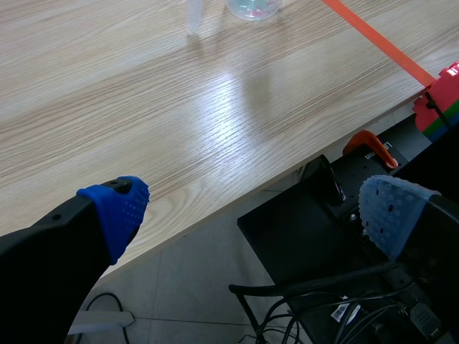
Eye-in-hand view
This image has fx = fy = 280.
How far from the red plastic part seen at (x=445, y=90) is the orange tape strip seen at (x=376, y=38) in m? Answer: 0.109
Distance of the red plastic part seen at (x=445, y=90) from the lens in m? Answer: 0.297
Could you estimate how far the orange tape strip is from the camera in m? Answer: 0.352
